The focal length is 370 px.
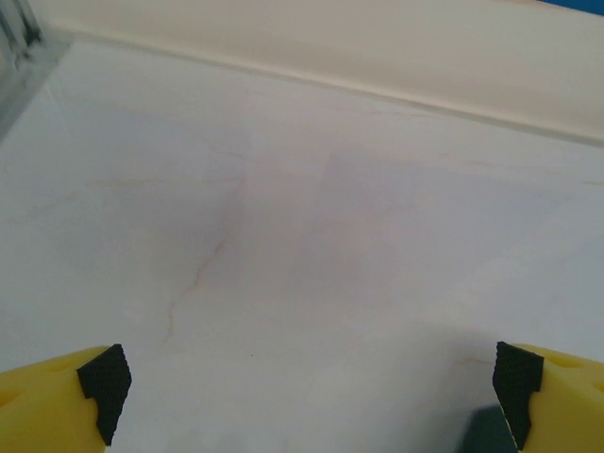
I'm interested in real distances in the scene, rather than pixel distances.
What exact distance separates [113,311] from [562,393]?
270mm

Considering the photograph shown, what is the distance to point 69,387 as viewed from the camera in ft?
0.241

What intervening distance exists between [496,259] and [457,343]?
9.9 centimetres

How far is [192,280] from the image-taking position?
0.286m

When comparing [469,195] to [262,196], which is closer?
[262,196]

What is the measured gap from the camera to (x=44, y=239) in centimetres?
28.2

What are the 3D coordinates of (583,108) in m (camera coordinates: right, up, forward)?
(0.357, 0.148, 0.467)

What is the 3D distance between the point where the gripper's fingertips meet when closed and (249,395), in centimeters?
18.1

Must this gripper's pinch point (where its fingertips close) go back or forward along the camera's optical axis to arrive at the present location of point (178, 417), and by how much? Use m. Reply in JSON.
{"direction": "forward", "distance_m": 0.143}

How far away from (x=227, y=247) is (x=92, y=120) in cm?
18.8

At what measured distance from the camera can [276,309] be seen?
0.937ft

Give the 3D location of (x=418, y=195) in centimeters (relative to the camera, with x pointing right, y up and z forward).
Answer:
(11.6, 2.9, 37.2)

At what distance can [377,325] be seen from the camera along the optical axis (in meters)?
0.292

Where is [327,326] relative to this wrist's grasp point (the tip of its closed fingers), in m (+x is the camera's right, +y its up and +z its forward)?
(0.017, -0.043, 0.192)

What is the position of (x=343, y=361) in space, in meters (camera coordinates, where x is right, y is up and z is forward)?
(0.030, -0.101, 0.273)

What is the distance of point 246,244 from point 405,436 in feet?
0.601

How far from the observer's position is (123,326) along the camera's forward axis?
260 millimetres

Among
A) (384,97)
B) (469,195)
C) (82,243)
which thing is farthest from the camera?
(384,97)

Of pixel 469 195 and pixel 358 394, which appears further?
pixel 469 195

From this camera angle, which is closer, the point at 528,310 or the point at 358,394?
the point at 358,394

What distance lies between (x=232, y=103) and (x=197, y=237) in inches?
6.54

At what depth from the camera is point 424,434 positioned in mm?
256

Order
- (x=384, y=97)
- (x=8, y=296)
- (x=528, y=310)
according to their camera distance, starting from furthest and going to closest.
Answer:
(x=384, y=97) → (x=528, y=310) → (x=8, y=296)

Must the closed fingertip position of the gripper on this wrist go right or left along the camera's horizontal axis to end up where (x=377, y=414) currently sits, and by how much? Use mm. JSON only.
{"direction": "right", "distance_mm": 51}

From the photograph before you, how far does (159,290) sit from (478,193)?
0.322m

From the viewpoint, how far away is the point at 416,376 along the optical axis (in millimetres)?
277

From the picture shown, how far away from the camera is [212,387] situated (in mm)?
249
